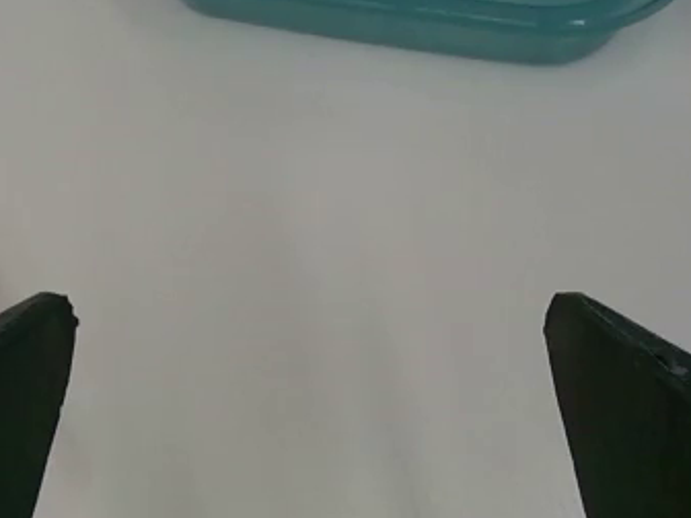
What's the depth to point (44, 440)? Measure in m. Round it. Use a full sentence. Point (44, 440) has a depth from the camera of 0.13 m.
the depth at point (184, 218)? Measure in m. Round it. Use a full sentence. The estimated depth of point (184, 218) from the camera is 0.49 m.
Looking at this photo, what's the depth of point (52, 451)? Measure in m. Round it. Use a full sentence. Point (52, 451) is at a depth of 0.45 m.
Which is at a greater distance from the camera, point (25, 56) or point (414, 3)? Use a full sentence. Measured from the camera, the farther of point (25, 56) and point (414, 3) is point (25, 56).
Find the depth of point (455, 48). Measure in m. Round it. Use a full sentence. The distance between the lens and point (455, 48) is 0.47 m.
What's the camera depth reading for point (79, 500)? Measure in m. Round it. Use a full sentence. In this image, the depth of point (79, 500) is roughly 0.44 m.
